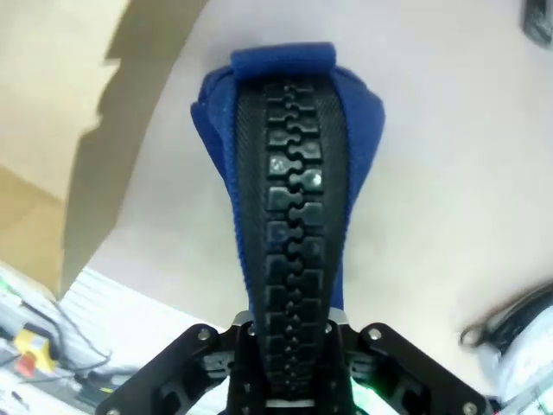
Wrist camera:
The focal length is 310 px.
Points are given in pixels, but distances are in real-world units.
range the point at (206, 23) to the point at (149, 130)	7.5 cm.
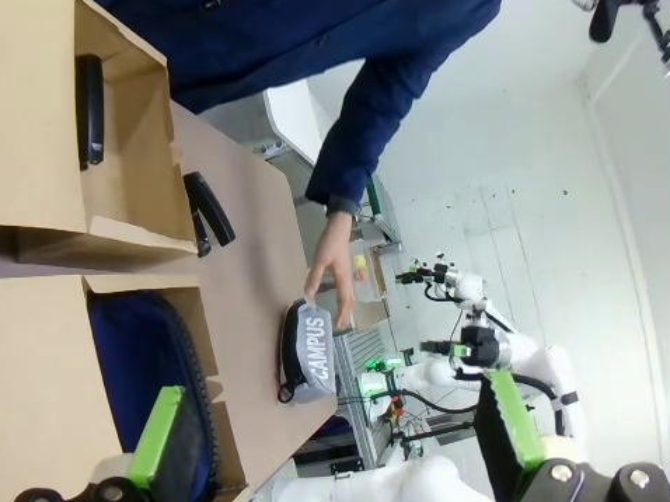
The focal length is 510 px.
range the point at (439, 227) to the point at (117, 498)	373.5 cm.
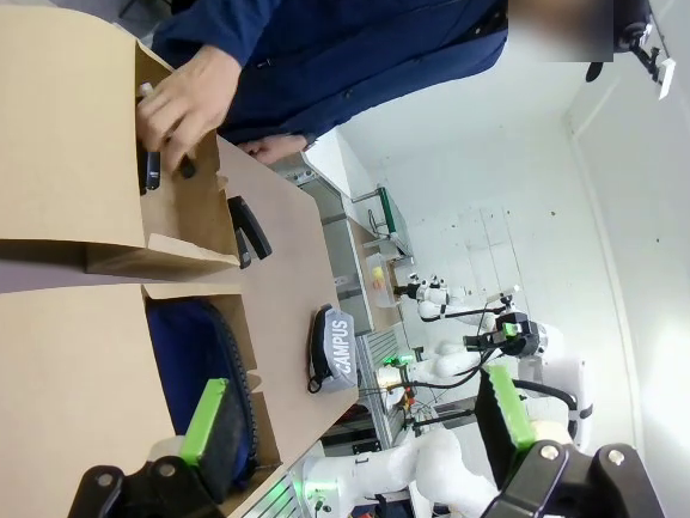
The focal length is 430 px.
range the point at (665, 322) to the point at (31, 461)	338.8 cm.
